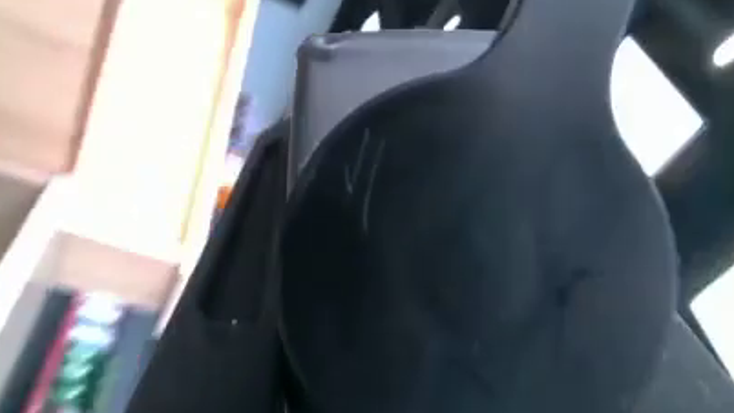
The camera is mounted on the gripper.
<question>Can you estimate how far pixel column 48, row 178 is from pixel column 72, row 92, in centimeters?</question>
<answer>~11.8 cm.</answer>
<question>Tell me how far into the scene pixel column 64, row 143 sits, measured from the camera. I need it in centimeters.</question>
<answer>~69.0 cm.</answer>
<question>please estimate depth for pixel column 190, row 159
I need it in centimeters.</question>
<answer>~100.9 cm.</answer>
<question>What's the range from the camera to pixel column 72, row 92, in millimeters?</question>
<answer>~650 mm.</answer>
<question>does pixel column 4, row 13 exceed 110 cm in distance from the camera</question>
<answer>No.</answer>
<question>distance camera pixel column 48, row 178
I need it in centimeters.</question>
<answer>~69.8 cm.</answer>
